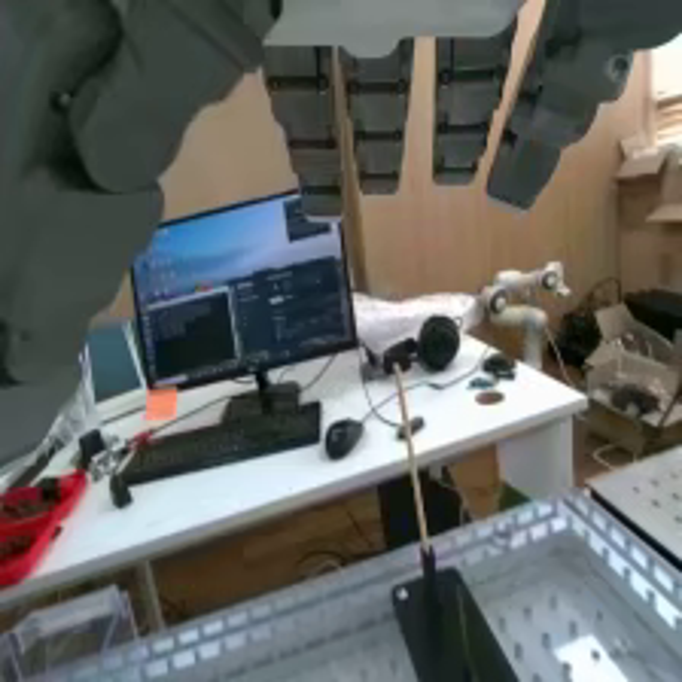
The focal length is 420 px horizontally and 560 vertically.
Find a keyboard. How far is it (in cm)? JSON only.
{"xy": [242, 439], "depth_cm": 91.7}
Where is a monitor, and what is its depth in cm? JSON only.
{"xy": [254, 287], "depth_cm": 105.6}
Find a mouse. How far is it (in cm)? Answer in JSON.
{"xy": [342, 436], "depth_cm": 80.8}
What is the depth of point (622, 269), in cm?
305.8
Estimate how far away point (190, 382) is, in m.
1.063
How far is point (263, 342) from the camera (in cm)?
106.1
